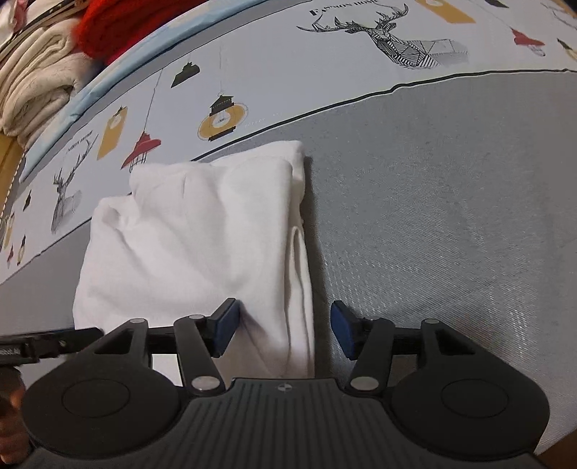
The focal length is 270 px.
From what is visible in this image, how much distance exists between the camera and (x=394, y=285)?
0.561ft

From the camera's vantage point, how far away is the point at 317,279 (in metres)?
0.19

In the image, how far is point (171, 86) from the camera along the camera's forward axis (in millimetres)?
371

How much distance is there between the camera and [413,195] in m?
0.19

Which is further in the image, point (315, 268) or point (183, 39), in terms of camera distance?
point (183, 39)

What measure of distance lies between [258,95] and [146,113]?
0.713 feet

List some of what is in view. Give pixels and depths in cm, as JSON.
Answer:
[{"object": "grey bedspread", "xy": [451, 217], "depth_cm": 17.1}]

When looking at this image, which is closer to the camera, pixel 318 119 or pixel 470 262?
pixel 470 262

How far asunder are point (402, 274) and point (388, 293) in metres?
0.02

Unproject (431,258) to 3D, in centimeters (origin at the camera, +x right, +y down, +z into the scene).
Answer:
(10.1, 1.1, 16.8)

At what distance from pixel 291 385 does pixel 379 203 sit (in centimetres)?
16.5

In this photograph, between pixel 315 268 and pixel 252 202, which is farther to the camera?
pixel 315 268

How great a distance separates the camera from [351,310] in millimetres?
176

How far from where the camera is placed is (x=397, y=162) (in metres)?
0.20

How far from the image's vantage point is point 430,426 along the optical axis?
3.9 cm

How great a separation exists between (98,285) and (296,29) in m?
0.42

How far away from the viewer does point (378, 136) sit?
21.3 centimetres

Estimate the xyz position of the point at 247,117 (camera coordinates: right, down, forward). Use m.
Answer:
(-0.042, -0.137, 0.274)
